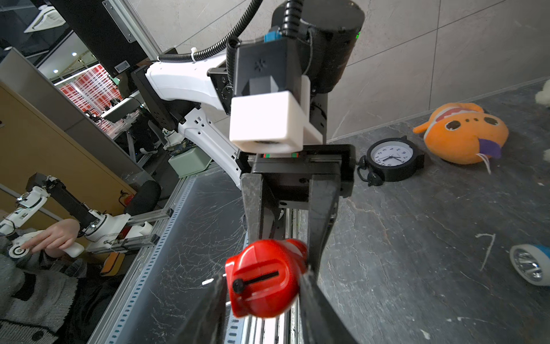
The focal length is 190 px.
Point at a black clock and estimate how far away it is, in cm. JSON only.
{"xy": [392, 160], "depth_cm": 45.7}
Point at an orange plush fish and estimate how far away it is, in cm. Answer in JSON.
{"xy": [465, 135], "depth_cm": 36.2}
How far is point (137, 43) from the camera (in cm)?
66.5
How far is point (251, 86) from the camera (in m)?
0.093
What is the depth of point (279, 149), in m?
0.100
